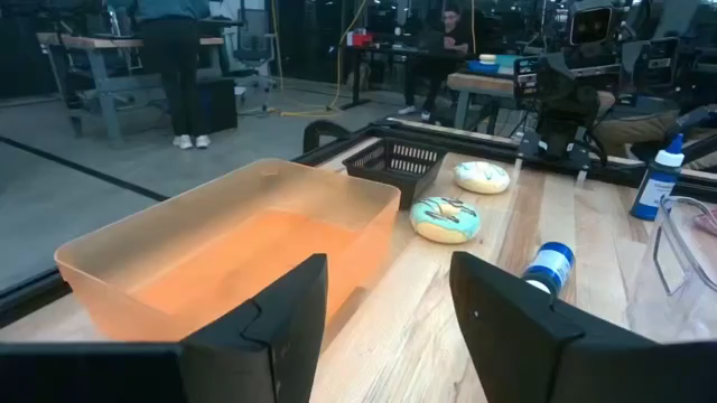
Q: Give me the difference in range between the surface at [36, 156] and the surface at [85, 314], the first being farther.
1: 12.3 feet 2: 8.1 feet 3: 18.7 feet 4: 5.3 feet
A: 2
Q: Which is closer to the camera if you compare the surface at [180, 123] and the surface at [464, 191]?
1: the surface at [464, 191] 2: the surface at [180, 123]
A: 1
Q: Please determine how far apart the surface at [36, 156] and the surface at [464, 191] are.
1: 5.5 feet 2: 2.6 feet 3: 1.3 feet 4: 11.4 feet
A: 4
